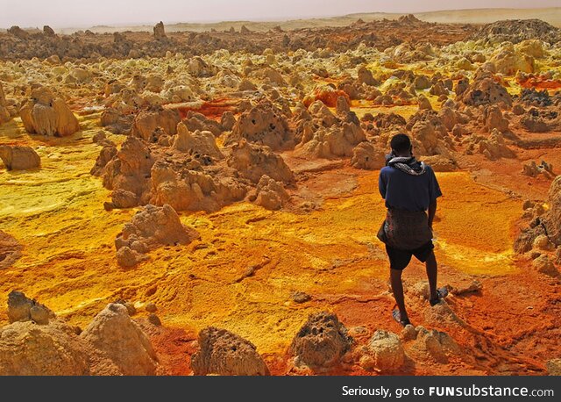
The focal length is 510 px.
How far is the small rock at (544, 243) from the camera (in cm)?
520.7
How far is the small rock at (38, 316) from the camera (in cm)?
341.0
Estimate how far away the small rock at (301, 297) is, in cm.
450.4
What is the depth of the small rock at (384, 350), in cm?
329.5
